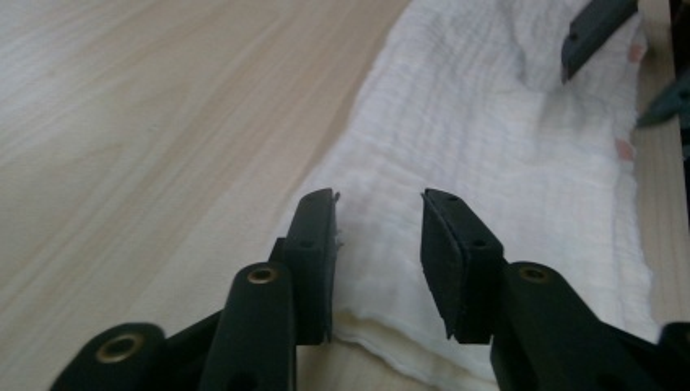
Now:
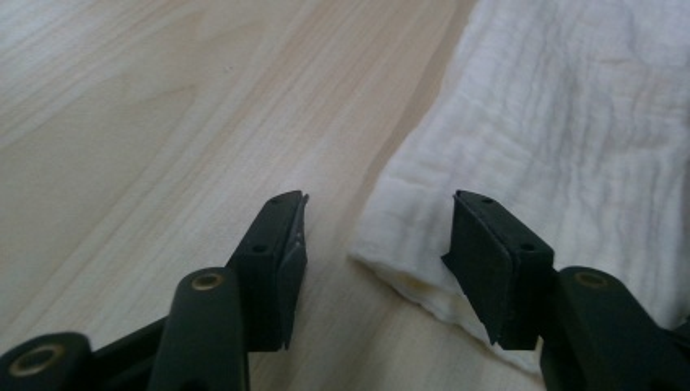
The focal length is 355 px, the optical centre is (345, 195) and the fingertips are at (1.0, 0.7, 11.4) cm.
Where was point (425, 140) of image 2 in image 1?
[322, 176]
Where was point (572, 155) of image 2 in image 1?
[467, 176]
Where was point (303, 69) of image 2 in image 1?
[222, 122]
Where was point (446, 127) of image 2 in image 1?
[341, 162]
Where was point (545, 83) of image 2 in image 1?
[438, 116]
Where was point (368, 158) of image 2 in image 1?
[277, 196]
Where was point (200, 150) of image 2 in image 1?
[122, 201]
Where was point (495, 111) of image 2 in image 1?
[387, 144]
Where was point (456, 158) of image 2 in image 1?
[352, 190]
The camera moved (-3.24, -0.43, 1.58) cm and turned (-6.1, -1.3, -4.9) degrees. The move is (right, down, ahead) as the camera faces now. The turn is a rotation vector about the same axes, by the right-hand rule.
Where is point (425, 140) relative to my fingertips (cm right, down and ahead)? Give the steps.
Same point in image 1: (322, 176)
Lens distortion: small
Corrected for the turn = (322, 176) rotated by (6.1, 1.3, 4.9) degrees = (333, 136)
Parallax in x = 333 − 425 = -92 px
Pixels from centre = 333 − 345 = -12 px
Depth = (focal length × move right − pixels from centre × move ahead) ÷ parallax = (355 × (-3.24) − (-12) × 1.58) ÷ (-92) = (-1150.2 − (-18.96)) ÷ (-92) = -1131.24 ÷ (-92) = 12.3 cm
Right of the camera = (x − centre x) × depth ÷ focal length = (425 − 345) × 12.3 ÷ 355 = 2.8 cm
Down from the camera = (y − centre y) × depth ÷ focal length = (140 − 195) × 12.3 ÷ 355 = -1.9 cm
From the fingertips = (right, down, depth) − fingertips = (2.8, -1.9, 12.3) − (1.0, 0.7, 11.4) = (1.8, -2.6, 0.9) cm
If I closed now, would that point be between the fingertips? no
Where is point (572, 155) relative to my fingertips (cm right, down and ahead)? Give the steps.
Same point in image 1: (467, 176)
Lens distortion: small
Corrected for the turn = (467, 176) rotated by (6.1, 1.3, 4.9) degrees = (480, 149)
Parallax in x = 480 − 572 = -92 px
Pixels from centre = 480 − 345 = 135 px
Depth = (focal length × move right − pixels from centre × move ahead) ÷ parallax = (355 × (-3.24) − 135 × 1.58) ÷ (-92) = (-1150.2 − 213.3) ÷ (-92) = -1363.5 ÷ (-92) = 14.8 cm
Right of the camera = (x − centre x) × depth ÷ focal length = (572 − 345) × 14.8 ÷ 355 = 9.5 cm
Down from the camera = (y − centre y) × depth ÷ focal length = (155 − 195) × 14.8 ÷ 355 = -1.7 cm
From the fingertips = (right, down, depth) − fingertips = (9.5, -1.7, 14.8) − (1.0, 0.7, 11.4) = (8.5, -2.4, 3.4) cm
If I closed now, would that point be between the fingertips? no
